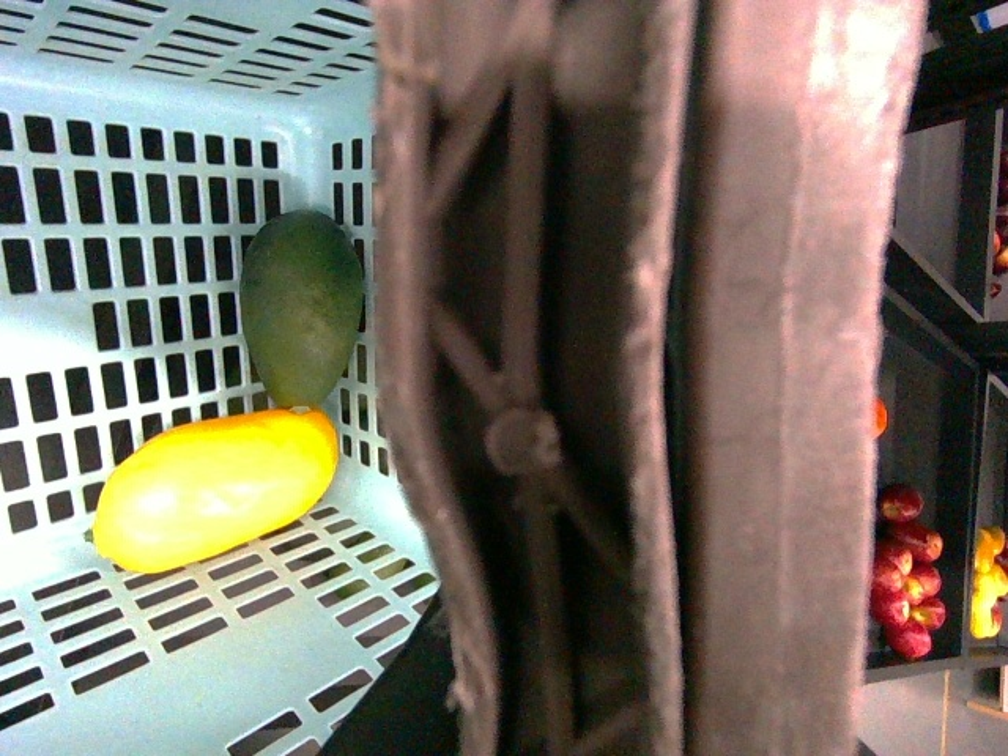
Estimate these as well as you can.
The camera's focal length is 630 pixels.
What's the depth to the mango at pixel x=211, y=487 in meters? 0.264
Would the mango at pixel x=211, y=487 make it through a 0.1 m-wide passage? Write 1 for yes and 0 for no. 1
Looking at this photo, what's the depth of the avocado at pixel x=303, y=304 in meters? 0.265
